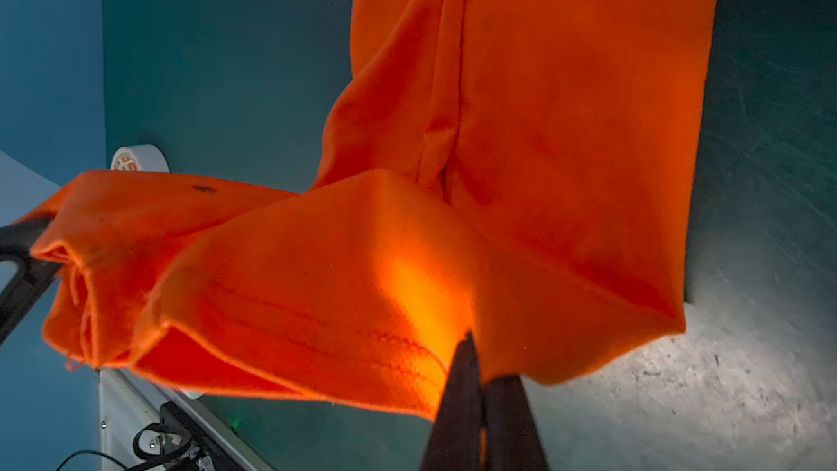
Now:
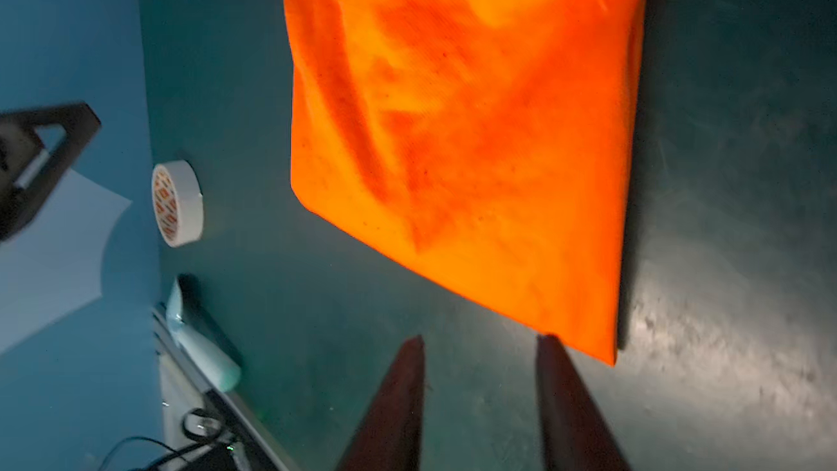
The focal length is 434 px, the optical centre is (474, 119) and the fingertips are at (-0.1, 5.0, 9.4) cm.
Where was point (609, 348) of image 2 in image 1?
[677, 302]
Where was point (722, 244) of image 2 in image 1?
[802, 184]
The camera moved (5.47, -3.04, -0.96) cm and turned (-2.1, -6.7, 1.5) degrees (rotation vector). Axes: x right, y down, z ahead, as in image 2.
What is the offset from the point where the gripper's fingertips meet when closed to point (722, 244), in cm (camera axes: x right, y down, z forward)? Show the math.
In image 1: (802, 184)
Lens distortion: small
Corrected for the turn = (802, 184) rotated by (2.1, 6.7, -1.5) degrees = (890, 164)
Disparity in x = 890 - 722 = 168 px
Pixels from centre = 890 - 474 = 416 px
Depth = (focal length * move right - pixels from centre * move ahead) / disparity = (434 * 5.47 - 416 * (-0.96)) / 168 = (2373.98 - (-399.36)) / 168 = 2773.34 / 168 = 16.5 cm
Right of the camera ≈ 9.4 cm
Down from the camera ≈ 4.5 cm
Offset = (right, down, depth) - fingertips = (9.4, 4.5, 16.5) - (-0.1, 5.0, 9.4) = (9.5, -0.5, 7.1) cm
Between the fingers? no
